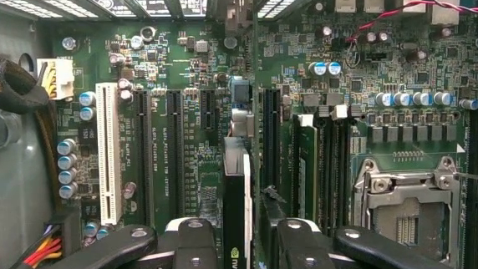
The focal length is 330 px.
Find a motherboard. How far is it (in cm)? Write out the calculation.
Location: (337, 129)
Edge pixels: (59, 163), (469, 132)
Size in pixels = √((469 − 59)² + (163 − 132)²) = 411 px
Real size ≈ 27.2 cm
Distance from the camera = focal length × real size / size in pixels = 330 × 27.2 / 411 = 21.8 cm
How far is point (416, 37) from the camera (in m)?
0.217
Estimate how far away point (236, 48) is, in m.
0.210
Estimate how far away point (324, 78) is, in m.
0.215
